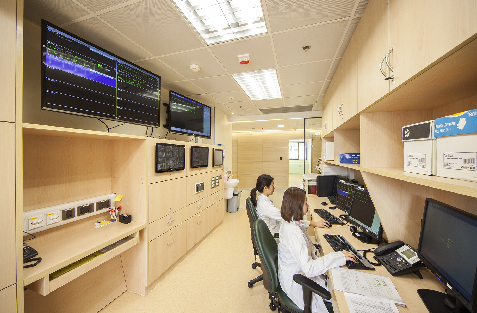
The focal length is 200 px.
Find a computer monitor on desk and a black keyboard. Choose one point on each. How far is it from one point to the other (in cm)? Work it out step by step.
Computer monitor on desk: pixel (365, 217), depth ≈ 131.7 cm
Black keyboard: pixel (348, 247), depth ≈ 116.9 cm
Offset across the image ≈ 22.4 cm
Depth offset = 131.7 − 116.9 = 14.8 cm
Distance = √(offset across the image² + depth offset²) = √(22.4² + 14.8²) = 26.8 cm
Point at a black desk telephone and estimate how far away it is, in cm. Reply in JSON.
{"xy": [398, 258], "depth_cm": 98.6}
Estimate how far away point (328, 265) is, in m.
1.013
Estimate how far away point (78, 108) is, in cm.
123.3
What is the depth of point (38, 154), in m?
1.232
